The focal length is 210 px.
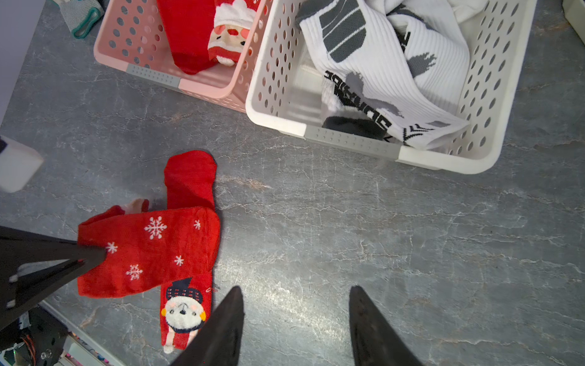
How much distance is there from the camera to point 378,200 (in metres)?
0.247

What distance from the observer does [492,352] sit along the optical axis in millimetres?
211

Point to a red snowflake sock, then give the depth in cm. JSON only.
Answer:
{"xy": [147, 251], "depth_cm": 23.5}

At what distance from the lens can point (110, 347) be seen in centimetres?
32.1

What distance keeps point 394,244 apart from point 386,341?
0.196 meters

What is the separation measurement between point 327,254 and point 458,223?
5.69 inches

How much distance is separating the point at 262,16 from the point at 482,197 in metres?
0.289

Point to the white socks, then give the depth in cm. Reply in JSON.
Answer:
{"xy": [382, 62], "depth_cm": 19.9}

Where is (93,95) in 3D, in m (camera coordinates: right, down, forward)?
(-0.355, -0.146, 0.378)

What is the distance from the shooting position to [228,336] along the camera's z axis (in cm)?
7.9

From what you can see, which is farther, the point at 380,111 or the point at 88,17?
the point at 88,17

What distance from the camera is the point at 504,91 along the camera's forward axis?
15.7 centimetres

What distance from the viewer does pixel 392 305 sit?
235 millimetres

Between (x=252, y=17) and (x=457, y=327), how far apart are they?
16.48 inches

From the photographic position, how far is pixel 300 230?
26.6cm

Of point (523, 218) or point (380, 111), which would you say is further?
point (523, 218)

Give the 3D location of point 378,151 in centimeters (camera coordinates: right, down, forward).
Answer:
(7.1, -2.4, 17.3)

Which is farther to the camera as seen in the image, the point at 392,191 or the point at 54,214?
the point at 54,214

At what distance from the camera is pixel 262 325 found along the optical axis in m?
0.267
